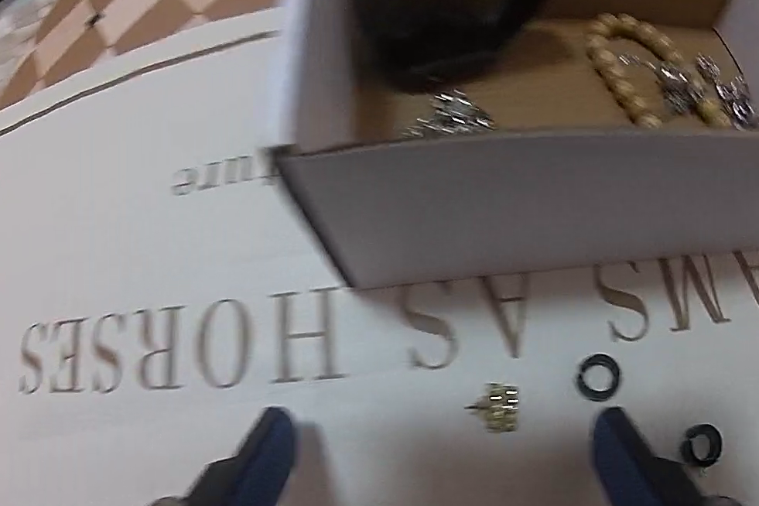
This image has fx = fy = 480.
Jaw opening for the small gold earring at <497, 405>?
1) 0.026 m
2) 0.013 m
2)
What's the camera depth reading for the small gold earring at <497, 405>?
1) 0.222 m
2) 0.129 m
2)
